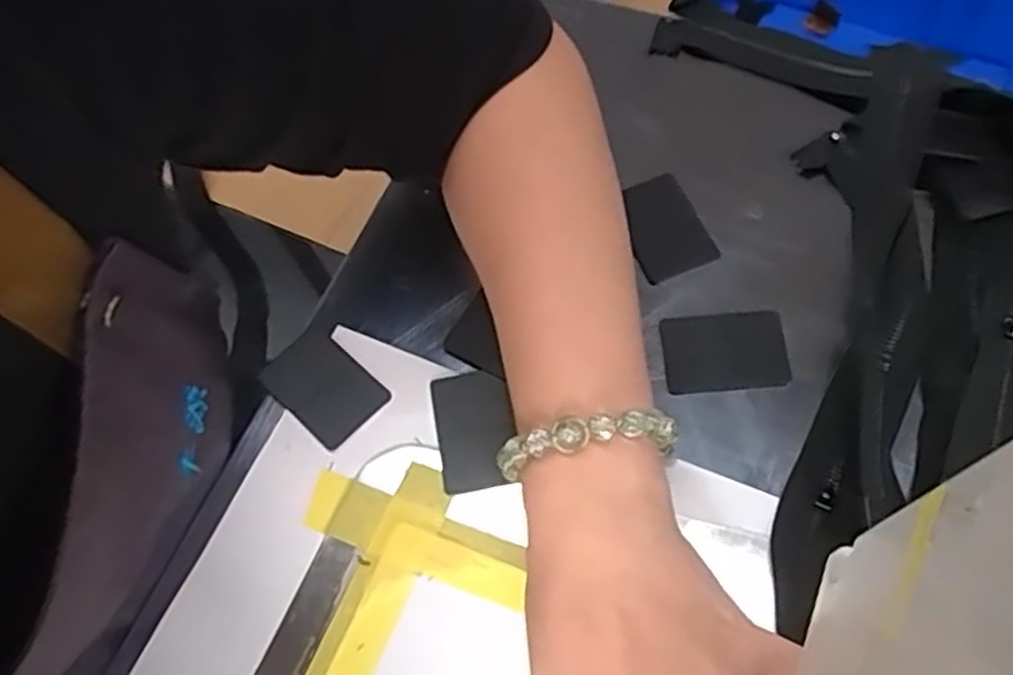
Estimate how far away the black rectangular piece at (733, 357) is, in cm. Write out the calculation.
Opposite edges: (663, 359), (786, 348)
Real size ≈ 5.3 cm
Apparent size = sqrt((786 - 663)^2 + (359 - 348)^2) = 123 px
Focal length ≈ 770 px
Depth = focal length * real size / apparent size = 770 * 5.3 / 123 = 33.2 cm
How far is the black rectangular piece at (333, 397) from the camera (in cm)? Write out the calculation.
Opposite edges: (285, 350), (363, 423)
Real size ≈ 4.7 cm
Apparent size = sqrt((363 - 285)^2 + (423 - 350)^2) = 107 px
Depth = focal length * real size / apparent size = 770 * 4.7 / 107 = 33.8 cm
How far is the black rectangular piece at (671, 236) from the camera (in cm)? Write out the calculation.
Opposite edges: (644, 181), (683, 273)
Real size ≈ 4.6 cm
Apparent size = sqrt((683 - 644)^2 + (273 - 181)^2) = 100 px
Depth = focal length * real size / apparent size = 770 * 4.6 / 100 = 35.4 cm
